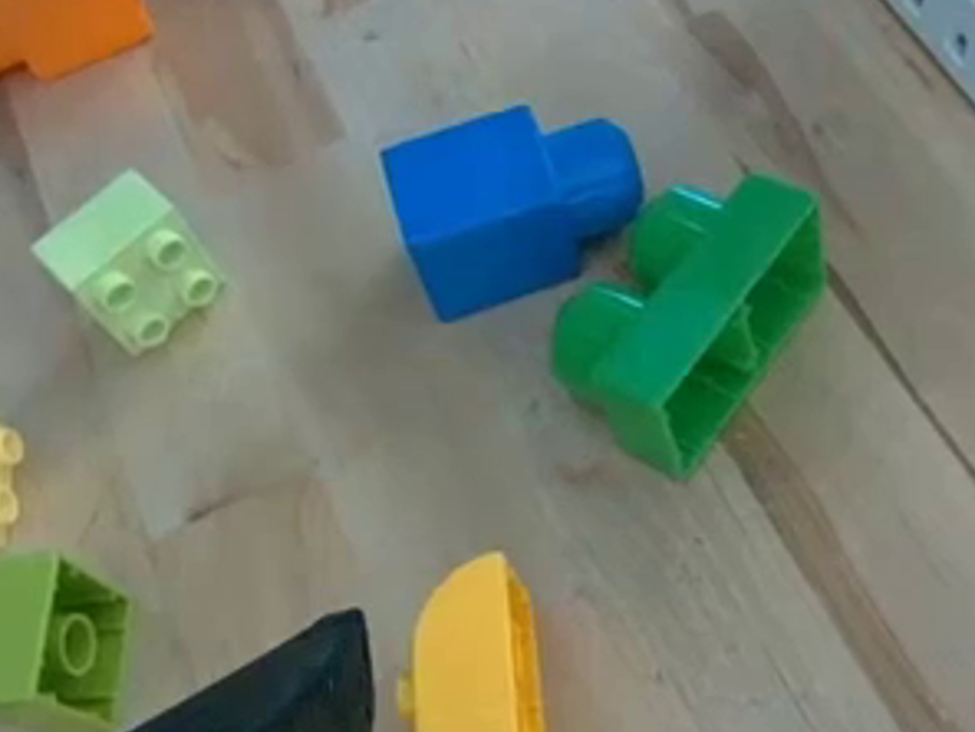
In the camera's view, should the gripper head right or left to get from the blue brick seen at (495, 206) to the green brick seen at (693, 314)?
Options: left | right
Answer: right
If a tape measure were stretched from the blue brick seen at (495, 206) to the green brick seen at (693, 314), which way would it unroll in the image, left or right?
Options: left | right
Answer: right
